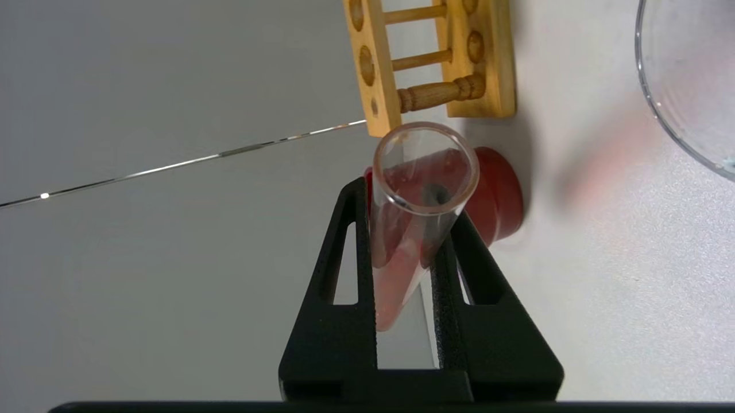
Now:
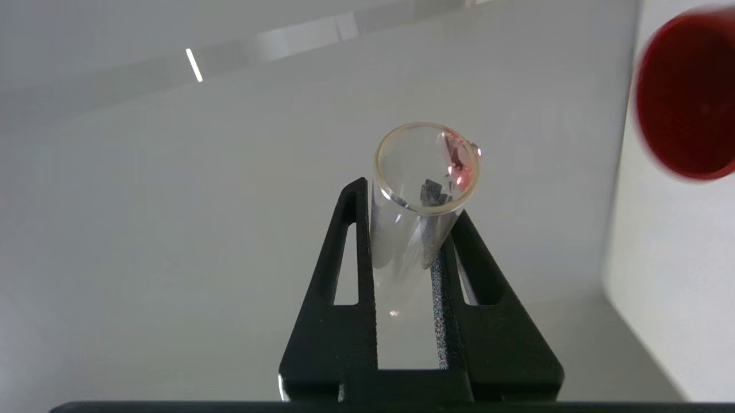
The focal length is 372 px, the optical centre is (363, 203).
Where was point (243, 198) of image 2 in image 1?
[49, 344]
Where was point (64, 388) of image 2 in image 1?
out of view
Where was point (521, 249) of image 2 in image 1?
hidden
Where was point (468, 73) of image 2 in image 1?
[276, 203]
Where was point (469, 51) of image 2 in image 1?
[274, 185]
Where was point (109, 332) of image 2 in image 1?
out of view
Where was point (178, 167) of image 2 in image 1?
out of view
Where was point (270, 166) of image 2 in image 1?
[83, 305]
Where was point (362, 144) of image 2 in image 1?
[184, 272]
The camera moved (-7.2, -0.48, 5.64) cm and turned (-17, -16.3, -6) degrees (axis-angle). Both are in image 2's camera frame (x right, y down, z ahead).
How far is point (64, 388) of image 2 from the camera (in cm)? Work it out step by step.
Match in image 1: out of view, so can't triangulate
Estimated depth ≈ 59.0 cm
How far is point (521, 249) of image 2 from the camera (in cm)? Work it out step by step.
Match in image 1: hidden, so can't triangulate
Estimated depth ≈ 46.5 cm
